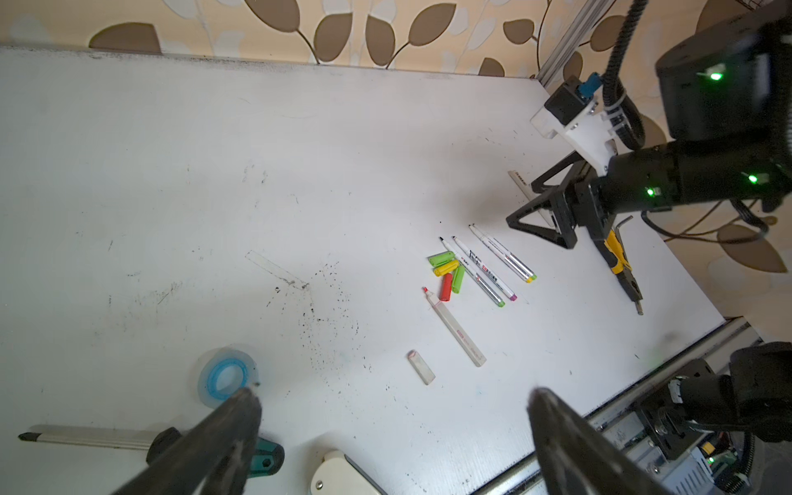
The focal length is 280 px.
| fingertip distance (the white pen at pixel (501, 286)) | 37.6 cm |
| the blue-cored tape roll distance from lens | 28.2 cm |
